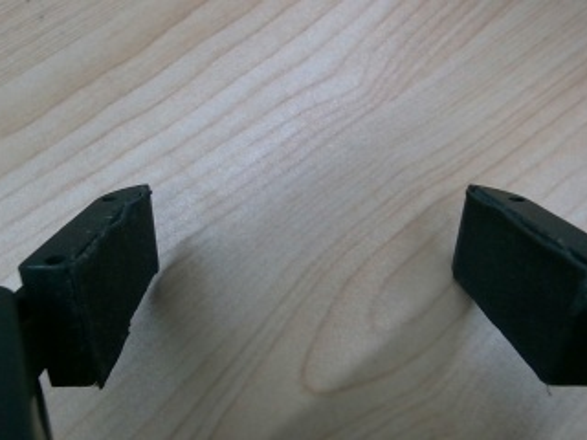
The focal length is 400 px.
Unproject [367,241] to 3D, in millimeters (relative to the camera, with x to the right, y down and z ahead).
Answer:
(20, 6, 107)

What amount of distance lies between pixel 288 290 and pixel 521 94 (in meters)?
0.092

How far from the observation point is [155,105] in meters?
0.121

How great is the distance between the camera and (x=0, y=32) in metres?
0.132

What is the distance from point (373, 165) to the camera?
0.114 m

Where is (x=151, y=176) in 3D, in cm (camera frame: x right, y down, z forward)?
(-4.1, -1.2, 11.3)

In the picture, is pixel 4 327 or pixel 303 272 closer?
pixel 4 327

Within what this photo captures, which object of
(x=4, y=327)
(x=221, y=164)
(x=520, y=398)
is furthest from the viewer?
(x=221, y=164)

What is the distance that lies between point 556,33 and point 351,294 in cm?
10.9

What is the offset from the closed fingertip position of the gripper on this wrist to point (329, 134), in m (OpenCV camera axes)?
(0.010, -0.021, 0.010)

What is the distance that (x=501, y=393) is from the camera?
0.308ft

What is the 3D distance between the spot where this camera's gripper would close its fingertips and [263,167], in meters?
0.015

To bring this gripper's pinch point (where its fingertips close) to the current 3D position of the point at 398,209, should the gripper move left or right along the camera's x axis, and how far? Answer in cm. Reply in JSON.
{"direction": "right", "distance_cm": 2.8}

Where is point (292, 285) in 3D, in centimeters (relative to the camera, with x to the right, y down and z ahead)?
(0.0, 1.7, 10.3)

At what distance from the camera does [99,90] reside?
12.3cm

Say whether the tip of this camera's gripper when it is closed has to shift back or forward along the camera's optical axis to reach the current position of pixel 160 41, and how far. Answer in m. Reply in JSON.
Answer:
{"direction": "forward", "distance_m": 0.022}

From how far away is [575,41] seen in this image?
0.130m

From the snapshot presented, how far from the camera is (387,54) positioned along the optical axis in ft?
0.419

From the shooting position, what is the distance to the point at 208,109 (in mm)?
121

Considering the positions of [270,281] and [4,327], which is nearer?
[4,327]

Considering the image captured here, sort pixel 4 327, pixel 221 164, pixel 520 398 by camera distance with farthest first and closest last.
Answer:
pixel 221 164 > pixel 520 398 > pixel 4 327

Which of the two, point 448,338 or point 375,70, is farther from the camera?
point 375,70

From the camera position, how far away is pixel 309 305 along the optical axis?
0.101 m

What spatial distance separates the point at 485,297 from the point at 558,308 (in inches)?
0.73

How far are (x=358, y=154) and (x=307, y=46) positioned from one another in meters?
0.042

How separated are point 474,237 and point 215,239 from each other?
0.063 meters
